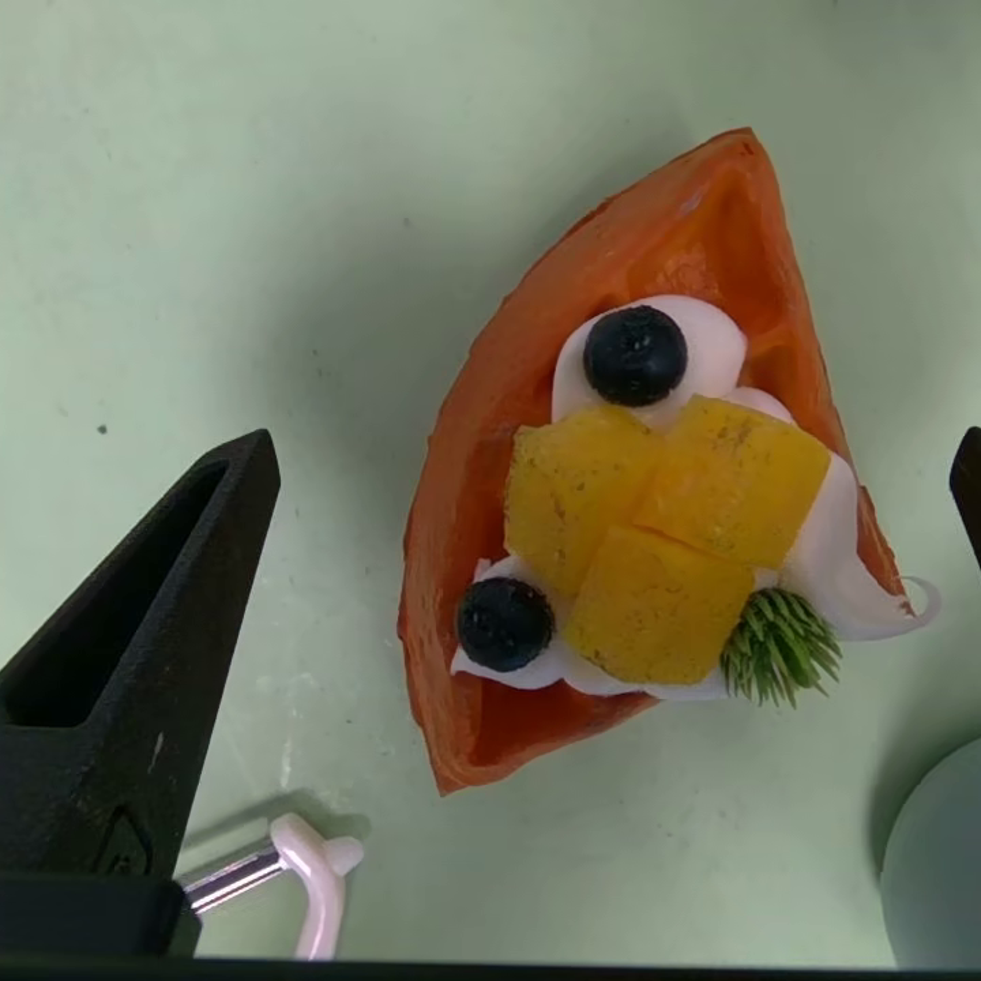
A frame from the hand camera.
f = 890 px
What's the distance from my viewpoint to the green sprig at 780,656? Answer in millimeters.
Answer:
114 mm
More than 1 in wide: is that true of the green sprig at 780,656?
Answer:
No
